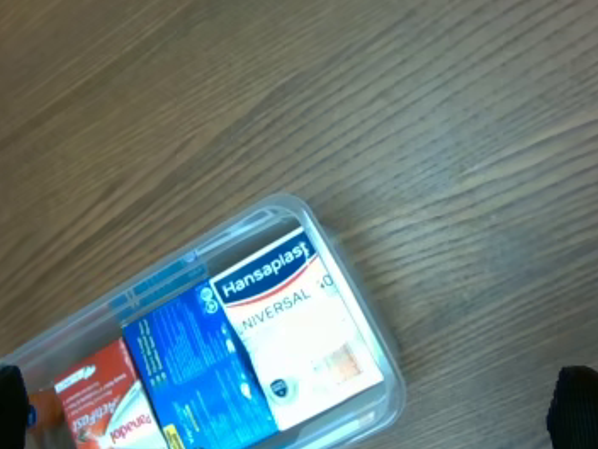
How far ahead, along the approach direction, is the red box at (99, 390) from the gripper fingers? Around 9.1 inches
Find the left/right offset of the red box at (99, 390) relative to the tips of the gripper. 5.2 inches left
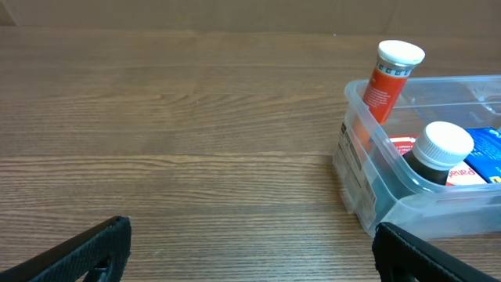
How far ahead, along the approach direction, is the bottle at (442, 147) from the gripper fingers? Around 3.0 inches
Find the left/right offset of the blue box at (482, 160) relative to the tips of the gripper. 9.6 inches right
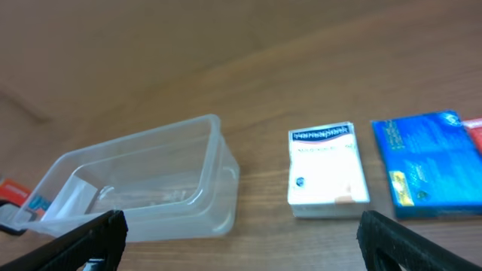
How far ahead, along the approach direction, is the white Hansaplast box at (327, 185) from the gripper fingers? Around 5.6 inches
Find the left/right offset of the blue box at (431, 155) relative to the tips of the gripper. 7.5 inches right
